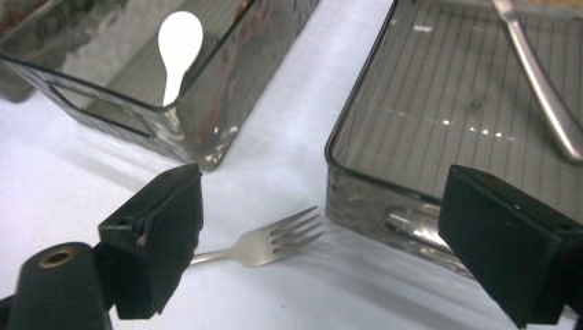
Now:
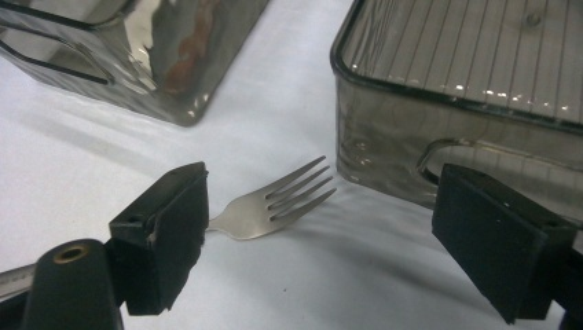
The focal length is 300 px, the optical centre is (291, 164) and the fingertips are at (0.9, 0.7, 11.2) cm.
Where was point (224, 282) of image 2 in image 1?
[236, 299]
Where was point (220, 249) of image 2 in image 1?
[233, 273]
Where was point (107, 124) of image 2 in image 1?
[139, 164]
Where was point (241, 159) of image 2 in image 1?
[251, 201]
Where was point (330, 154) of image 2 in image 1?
[321, 203]
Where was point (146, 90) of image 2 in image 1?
[181, 144]
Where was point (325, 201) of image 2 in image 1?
[316, 239]
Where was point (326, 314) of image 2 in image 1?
[315, 327]
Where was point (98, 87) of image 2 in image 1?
[138, 137]
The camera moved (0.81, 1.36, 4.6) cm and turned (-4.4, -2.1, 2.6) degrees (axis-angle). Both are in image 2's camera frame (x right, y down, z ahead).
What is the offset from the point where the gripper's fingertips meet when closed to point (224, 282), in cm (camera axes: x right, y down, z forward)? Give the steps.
Same point in image 1: (236, 299)
Lens distortion: small
With the camera's turn undone = (236, 299) rotated by (4.4, 2.1, -2.6) degrees = (254, 274)
Disparity in x = 254 - 224 = 30 px
Pixels from centre = 254 - 291 = -37 px
Depth = (focal length * move right - pixels from centre * move ahead) / disparity = (300 * 0.81 - (-37) * 4.6) / 30 = (243 - (-170.2)) / 30 = 413.2 / 30 = 13.8 cm
Right of the camera = (x - centre x) * depth / focal length = (224 - 291) * 13.8 / 300 = -3.1 cm
Down from the camera = (y - centre y) * depth / focal length = (282 - 164) * 13.8 / 300 = 5.4 cm
Offset = (right, down, depth) - fingertips = (-3.1, 5.4, 13.8) - (0.9, 0.7, 11.2) = (-4.0, 4.7, 2.6) cm
Between the fingers? no
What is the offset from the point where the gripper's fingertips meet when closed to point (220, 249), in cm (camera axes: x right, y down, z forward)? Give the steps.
Same point in image 1: (233, 273)
Lens distortion: small
With the camera's turn undone = (233, 273) rotated by (4.4, 2.1, -2.6) degrees = (250, 249)
Disparity in x = 250 - 220 = 30 px
Pixels from centre = 250 - 291 = -41 px
Depth = (focal length * move right - pixels from centre * move ahead) / disparity = (300 * 0.81 - (-41) * 4.6) / 30 = (243 - (-188.6)) / 30 = 431.6 / 30 = 14.4 cm
Right of the camera = (x - centre x) * depth / focal length = (220 - 291) * 14.4 / 300 = -3.4 cm
Down from the camera = (y - centre y) * depth / focal length = (249 - 164) * 14.4 / 300 = 4.1 cm
Offset = (right, down, depth) - fingertips = (-3.4, 4.1, 14.4) - (0.9, 0.7, 11.2) = (-4.3, 3.4, 3.2) cm
Between the fingers? no
